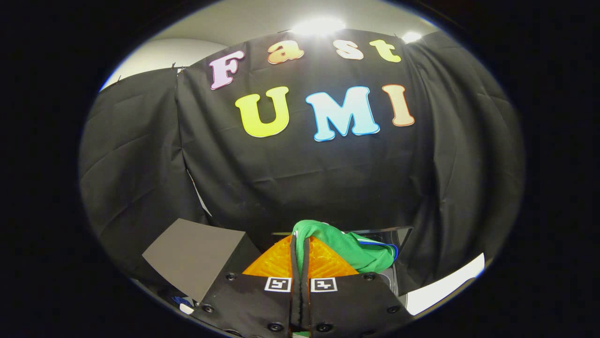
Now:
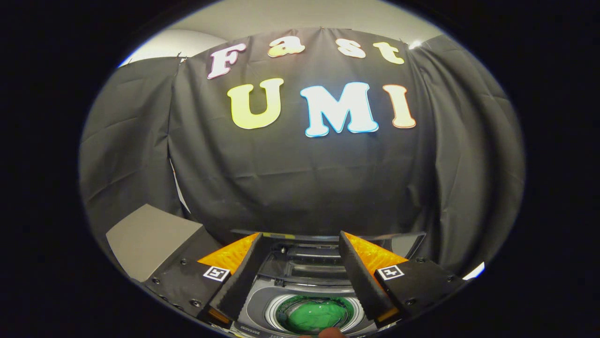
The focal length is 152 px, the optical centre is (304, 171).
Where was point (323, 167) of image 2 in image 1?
[332, 168]
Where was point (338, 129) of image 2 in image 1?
[344, 133]
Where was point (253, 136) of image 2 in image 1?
[266, 143]
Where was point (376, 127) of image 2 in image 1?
[377, 129]
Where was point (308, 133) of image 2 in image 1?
[317, 138]
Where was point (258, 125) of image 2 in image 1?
[270, 133]
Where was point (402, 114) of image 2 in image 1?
[402, 113]
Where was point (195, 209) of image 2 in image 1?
[217, 214]
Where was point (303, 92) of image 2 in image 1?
[308, 99]
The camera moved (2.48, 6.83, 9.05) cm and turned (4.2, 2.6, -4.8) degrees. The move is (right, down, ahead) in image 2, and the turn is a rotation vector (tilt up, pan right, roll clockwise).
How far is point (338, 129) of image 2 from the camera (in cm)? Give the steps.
In image 1: (344, 133)
Lens distortion: too large to triangulate
Depth: about 66.8 cm
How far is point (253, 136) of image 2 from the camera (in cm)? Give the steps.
In image 1: (266, 143)
Lens distortion: too large to triangulate
Depth: about 71.5 cm
